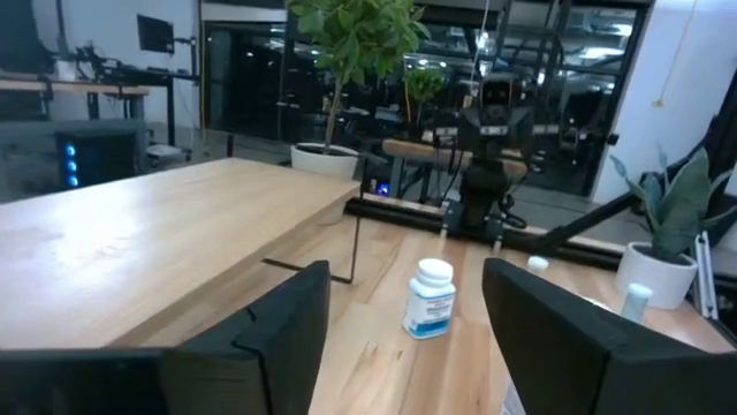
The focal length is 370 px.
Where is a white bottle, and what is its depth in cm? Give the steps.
Position in the image: (428, 311)
Opposite edges: (424, 338), (436, 260)
Apparent span = √((436 - 424)² + (338 - 260)²) = 79 px
Physical span ≈ 9.2 cm
Depth = focal length · physical span / apparent span = 370 · 9.2 / 79 = 43.1 cm
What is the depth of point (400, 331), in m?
0.440
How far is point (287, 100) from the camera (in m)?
4.569
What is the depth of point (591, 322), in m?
0.067
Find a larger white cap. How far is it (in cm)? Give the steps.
Position in the image: (433, 269)
Opposite edges: (418, 269), (451, 273)
Apparent span = √((451 - 418)² + (273 - 269)²) = 33 px
Physical span ≈ 3.8 cm
Depth = focal length · physical span / apparent span = 370 · 3.8 / 33 = 42.6 cm
